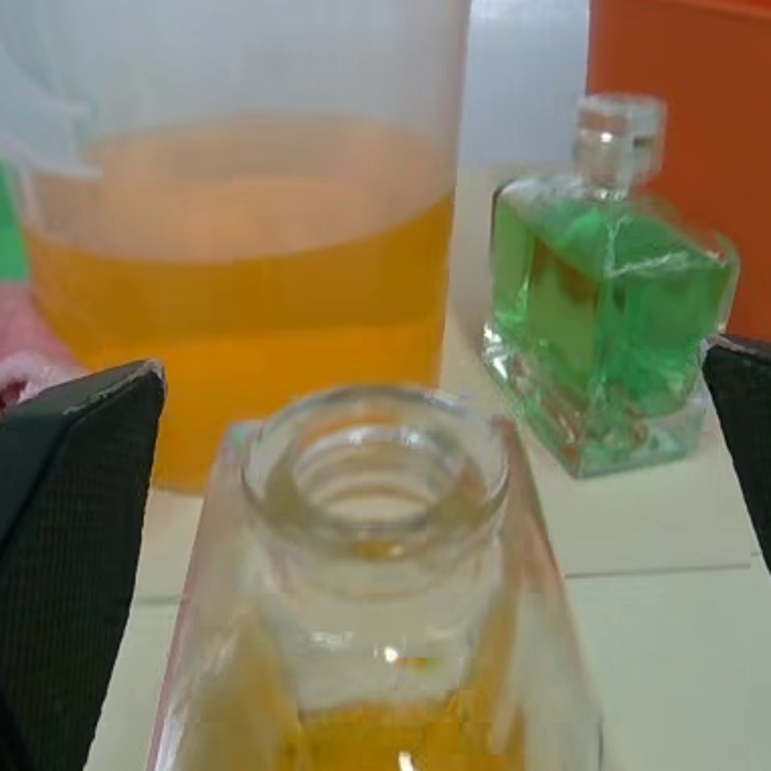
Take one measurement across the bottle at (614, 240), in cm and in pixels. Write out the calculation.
Actual size ≈ 13.3 cm
Opposite edges: (598, 474), (625, 96)
Size in pixels = √((625 − 598)² + (474 − 96)²) = 379 px
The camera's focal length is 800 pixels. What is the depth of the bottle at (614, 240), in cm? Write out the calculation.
Distance = focal length × actual size / size in pixels = 800 × 13.3 / 379 = 28.1 cm
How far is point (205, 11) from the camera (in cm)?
21.4
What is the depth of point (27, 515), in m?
0.06
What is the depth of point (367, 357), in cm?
26.9
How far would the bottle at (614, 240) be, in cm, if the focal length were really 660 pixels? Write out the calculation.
Distance = focal length × actual size / size in pixels = 660 × 13.3 / 379 = 23.2 cm
